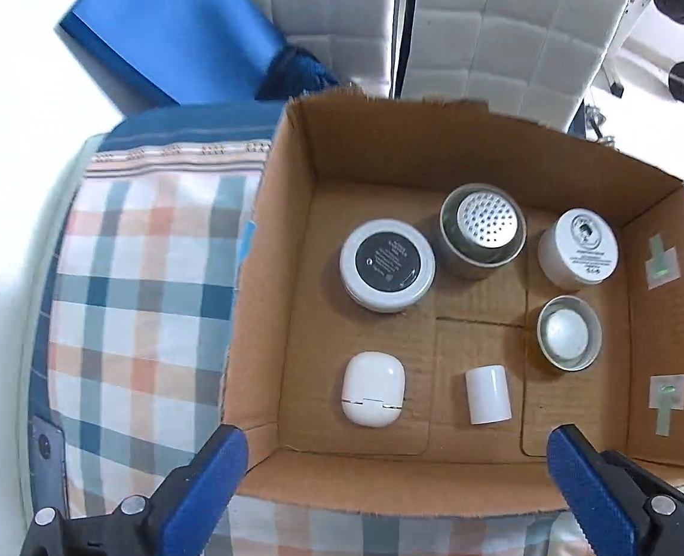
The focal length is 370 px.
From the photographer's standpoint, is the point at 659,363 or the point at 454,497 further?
the point at 659,363

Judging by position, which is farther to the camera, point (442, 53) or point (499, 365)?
point (442, 53)

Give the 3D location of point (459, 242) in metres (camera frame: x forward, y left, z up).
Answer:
(0.260, -0.085, 0.027)

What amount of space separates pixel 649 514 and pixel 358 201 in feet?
1.000

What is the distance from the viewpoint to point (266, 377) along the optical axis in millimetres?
241

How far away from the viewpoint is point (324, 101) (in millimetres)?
235

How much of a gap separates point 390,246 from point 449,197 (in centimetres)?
6.0

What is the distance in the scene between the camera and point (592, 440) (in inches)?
9.68

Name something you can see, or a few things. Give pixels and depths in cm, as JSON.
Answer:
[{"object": "black-topped white jar", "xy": [386, 266], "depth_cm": 27.5}, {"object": "white cylinder", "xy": [487, 396], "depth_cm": 24.5}, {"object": "metal lid", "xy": [567, 332], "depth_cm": 25.4}, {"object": "white rounded case", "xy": [373, 396], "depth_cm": 25.1}, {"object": "white cream jar", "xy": [580, 246], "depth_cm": 25.8}, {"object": "open cardboard box", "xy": [267, 284], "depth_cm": 23.4}]

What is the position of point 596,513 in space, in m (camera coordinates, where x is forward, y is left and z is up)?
(0.059, -0.061, -0.057)

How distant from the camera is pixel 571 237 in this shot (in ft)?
0.855

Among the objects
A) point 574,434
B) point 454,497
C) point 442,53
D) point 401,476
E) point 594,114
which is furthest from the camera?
point 594,114

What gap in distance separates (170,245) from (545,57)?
70.0 centimetres

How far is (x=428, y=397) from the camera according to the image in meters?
0.271

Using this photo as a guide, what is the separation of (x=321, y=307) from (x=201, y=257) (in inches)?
4.87

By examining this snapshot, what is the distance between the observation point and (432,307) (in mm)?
293

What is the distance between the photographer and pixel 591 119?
112.8cm

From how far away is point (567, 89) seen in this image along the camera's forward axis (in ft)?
1.900
